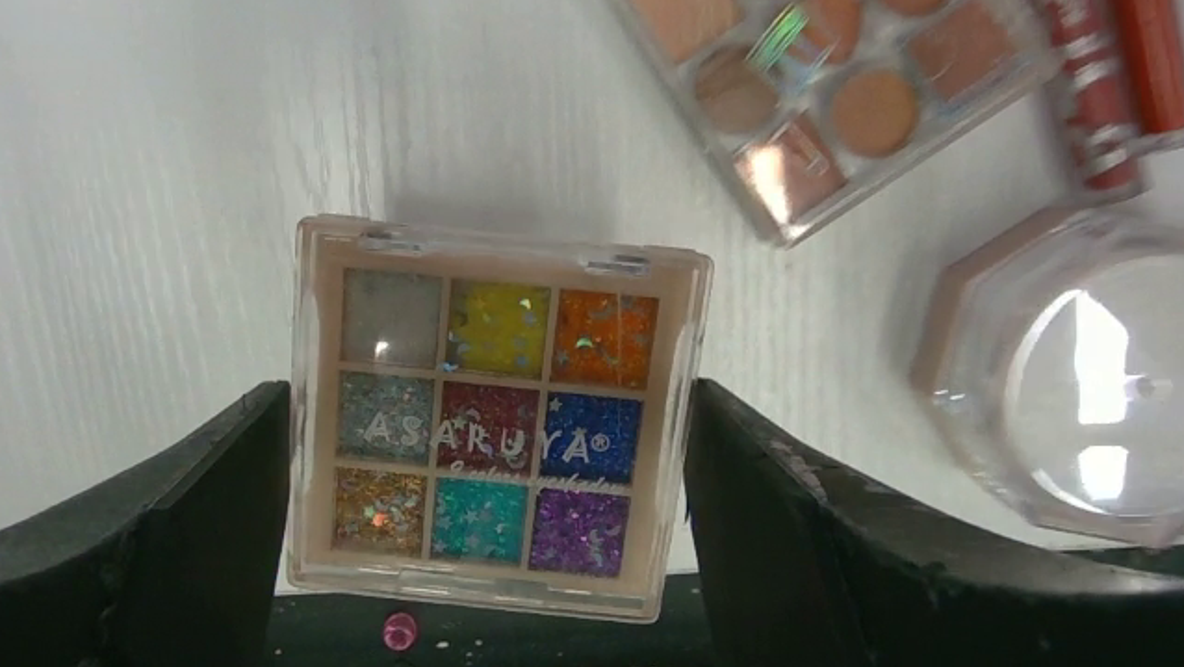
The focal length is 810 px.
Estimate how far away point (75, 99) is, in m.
0.177
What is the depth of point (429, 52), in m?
0.173
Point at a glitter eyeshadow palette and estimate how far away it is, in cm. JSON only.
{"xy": [496, 352], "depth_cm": 13.4}
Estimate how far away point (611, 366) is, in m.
0.134
